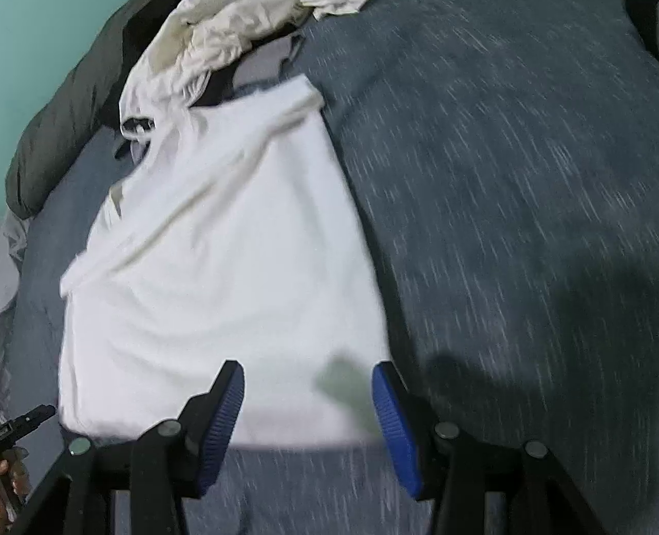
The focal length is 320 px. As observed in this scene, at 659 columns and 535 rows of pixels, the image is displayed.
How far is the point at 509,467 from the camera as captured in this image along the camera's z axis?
63 mm

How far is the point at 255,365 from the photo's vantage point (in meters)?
0.189

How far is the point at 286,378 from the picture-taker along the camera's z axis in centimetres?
17.7

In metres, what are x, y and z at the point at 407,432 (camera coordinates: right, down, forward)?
(0.023, 0.046, 0.079)

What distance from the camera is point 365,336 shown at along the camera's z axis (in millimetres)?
162

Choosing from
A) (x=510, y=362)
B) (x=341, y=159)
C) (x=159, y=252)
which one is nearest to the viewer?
(x=510, y=362)

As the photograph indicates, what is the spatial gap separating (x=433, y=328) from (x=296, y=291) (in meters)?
0.082

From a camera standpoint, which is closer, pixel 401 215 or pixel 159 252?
pixel 401 215

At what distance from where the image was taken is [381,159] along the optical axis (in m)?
0.194

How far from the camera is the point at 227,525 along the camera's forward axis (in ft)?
0.532

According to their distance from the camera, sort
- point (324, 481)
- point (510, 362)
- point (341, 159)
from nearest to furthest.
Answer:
point (510, 362), point (324, 481), point (341, 159)

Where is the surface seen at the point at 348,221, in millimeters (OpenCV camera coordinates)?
(11, -27, 185)

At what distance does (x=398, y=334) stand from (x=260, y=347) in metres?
0.086

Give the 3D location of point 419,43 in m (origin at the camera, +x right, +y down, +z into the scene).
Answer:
(0.077, -0.187, 0.207)

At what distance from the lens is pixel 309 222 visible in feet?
0.650

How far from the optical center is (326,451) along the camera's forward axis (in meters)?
0.153

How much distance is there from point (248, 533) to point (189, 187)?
297 millimetres

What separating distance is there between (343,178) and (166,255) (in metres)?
0.178

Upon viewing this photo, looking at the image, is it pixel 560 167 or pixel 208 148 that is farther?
pixel 208 148

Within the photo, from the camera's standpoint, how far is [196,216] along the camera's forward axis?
10.14 inches

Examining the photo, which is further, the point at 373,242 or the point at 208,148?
the point at 208,148

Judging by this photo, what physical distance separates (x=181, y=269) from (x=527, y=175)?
0.860 ft

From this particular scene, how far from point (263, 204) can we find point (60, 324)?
493mm
